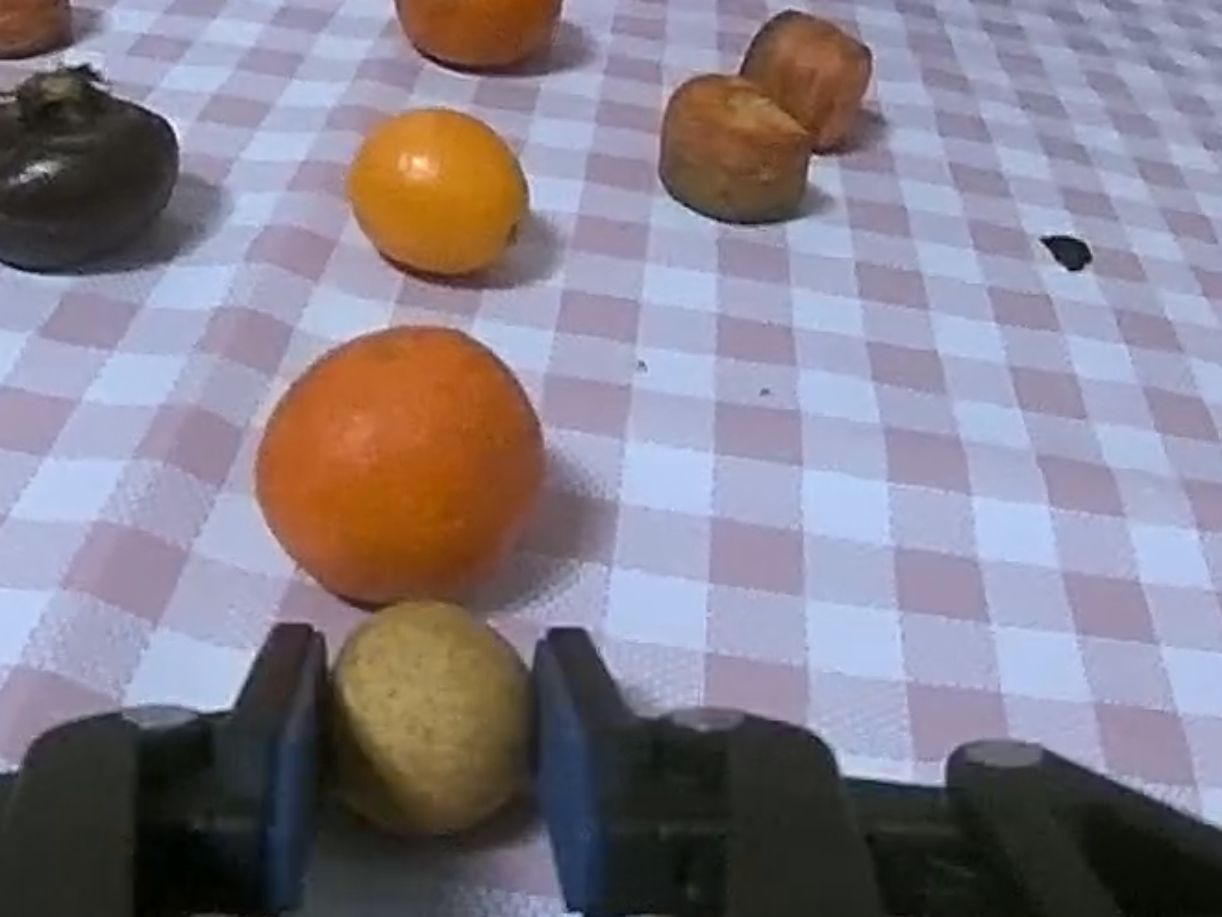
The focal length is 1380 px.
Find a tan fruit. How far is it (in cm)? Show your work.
Position in the image: (423, 716)
Endpoints: (431, 602), (431, 838)
Apparent size = 838 - 602 = 236 px
True size ≈ 2.4 cm
Distance = focal length × true size / apparent size = 1380 × 2.4 / 236 = 14.0 cm
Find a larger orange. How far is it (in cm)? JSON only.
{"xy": [400, 489], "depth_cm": 17.7}
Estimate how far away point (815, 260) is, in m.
0.283
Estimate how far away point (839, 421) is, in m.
0.237
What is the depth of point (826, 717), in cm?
18.0
